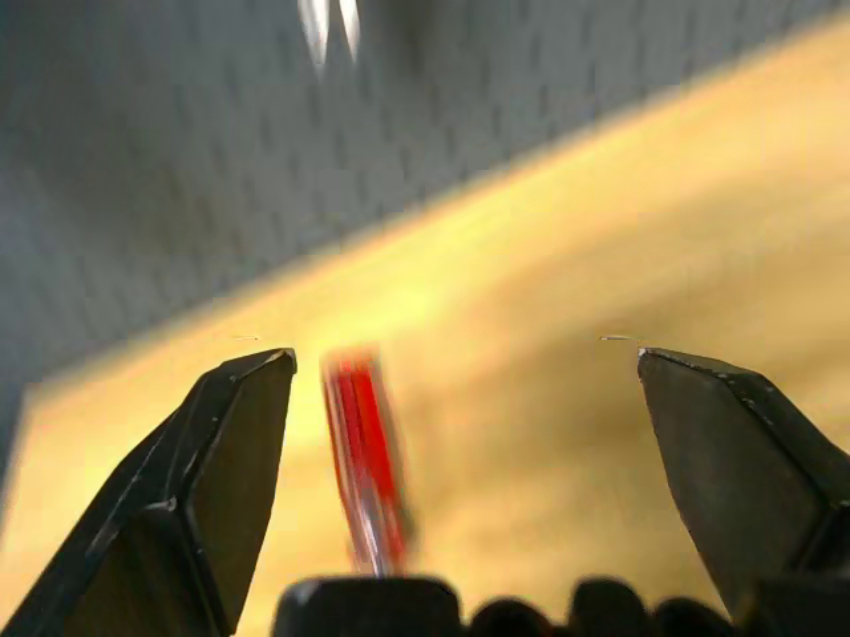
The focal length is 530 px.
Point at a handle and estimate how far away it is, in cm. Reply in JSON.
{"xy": [365, 459], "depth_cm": 20.3}
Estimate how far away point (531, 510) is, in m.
0.185
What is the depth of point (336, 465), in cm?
21.0
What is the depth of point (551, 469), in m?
0.190
